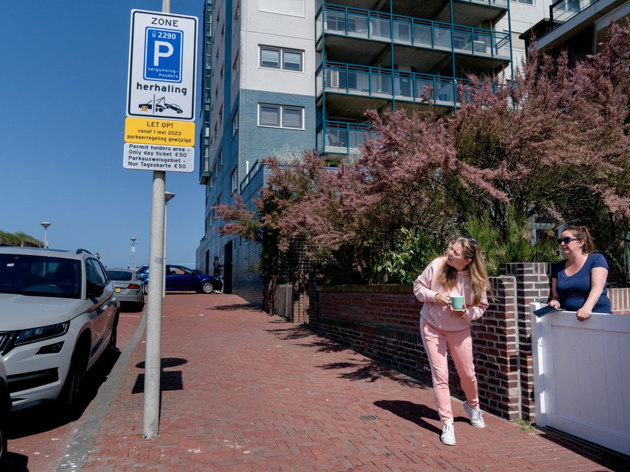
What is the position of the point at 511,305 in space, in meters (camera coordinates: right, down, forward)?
(1.97, 0.69, 5.01)

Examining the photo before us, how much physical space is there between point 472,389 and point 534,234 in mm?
3237

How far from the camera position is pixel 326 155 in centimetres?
2127

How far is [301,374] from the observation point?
280 inches

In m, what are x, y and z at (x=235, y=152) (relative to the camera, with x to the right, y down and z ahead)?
(-3.77, -3.98, 23.65)

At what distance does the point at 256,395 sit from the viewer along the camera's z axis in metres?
5.93

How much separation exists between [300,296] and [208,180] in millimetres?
31723

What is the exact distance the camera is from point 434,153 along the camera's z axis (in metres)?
6.51

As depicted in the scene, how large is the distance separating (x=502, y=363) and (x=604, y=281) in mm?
1266

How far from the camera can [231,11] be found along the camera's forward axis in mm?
26556

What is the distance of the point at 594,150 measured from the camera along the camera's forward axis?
666 cm

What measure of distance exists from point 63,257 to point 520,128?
20.1 feet

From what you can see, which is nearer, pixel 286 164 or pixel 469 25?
pixel 286 164

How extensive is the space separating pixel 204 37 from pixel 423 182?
38963mm

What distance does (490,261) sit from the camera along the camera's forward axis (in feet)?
20.0

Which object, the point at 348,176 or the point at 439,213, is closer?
the point at 439,213

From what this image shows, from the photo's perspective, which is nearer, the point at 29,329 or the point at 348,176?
the point at 29,329

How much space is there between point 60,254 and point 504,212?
6.00 m

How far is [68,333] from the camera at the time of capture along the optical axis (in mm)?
4805

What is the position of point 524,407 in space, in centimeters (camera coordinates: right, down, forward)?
(206, 169, 492)

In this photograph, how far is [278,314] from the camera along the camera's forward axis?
15237 mm

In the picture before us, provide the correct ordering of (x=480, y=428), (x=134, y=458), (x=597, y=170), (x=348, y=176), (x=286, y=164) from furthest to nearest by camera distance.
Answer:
(x=286, y=164) > (x=348, y=176) > (x=597, y=170) > (x=480, y=428) > (x=134, y=458)

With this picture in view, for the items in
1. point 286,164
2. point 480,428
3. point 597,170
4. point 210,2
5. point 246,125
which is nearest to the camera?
point 480,428
